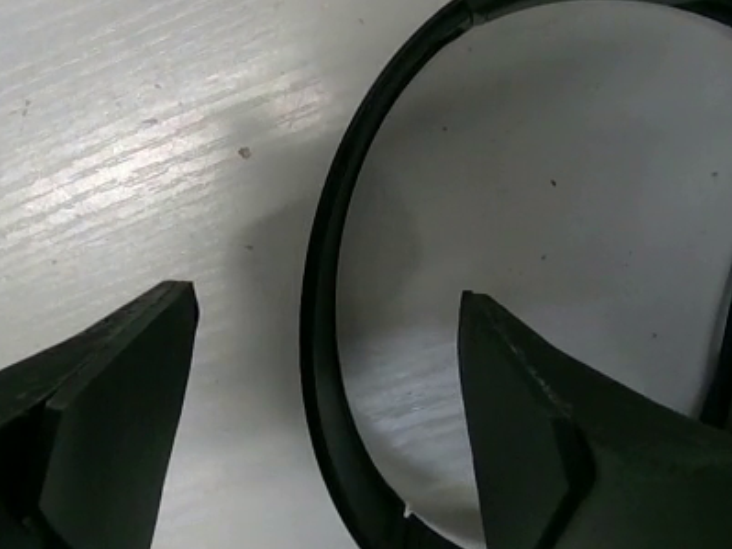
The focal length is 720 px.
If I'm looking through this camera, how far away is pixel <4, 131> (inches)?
Looking through the camera, pixel <4, 131> is about 6.5 in away.
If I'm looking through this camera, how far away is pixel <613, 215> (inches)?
Looking through the camera, pixel <613, 215> is about 6.7 in away.
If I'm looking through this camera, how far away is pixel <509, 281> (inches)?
Looking through the camera, pixel <509, 281> is about 6.9 in away.
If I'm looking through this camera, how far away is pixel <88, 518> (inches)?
Looking through the camera, pixel <88, 518> is about 3.7 in away.
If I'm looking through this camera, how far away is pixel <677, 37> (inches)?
Looking through the camera, pixel <677, 37> is about 6.3 in away.
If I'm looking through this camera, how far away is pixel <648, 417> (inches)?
Looking through the camera, pixel <648, 417> is about 3.2 in away.
